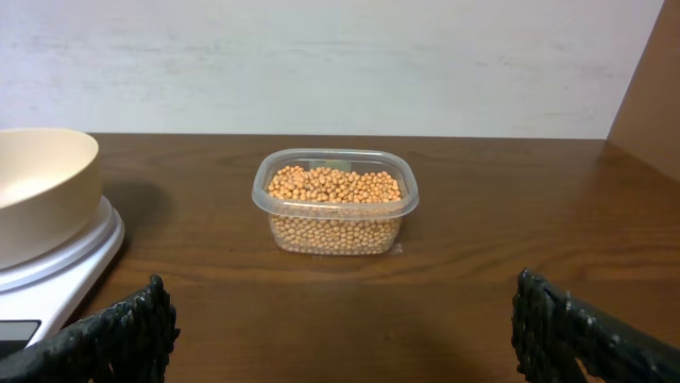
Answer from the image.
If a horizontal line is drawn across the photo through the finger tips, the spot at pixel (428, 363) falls below it.
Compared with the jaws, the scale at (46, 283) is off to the left.
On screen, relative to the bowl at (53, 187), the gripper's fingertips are lower.
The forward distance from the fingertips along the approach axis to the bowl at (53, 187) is 15.9 centimeters.
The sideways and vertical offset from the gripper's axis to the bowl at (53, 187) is 21.3 centimeters left and 3.4 centimeters down.
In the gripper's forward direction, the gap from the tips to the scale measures 14.9 centimeters.
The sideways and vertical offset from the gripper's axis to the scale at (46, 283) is 23.9 centimeters left and 11.5 centimeters down.
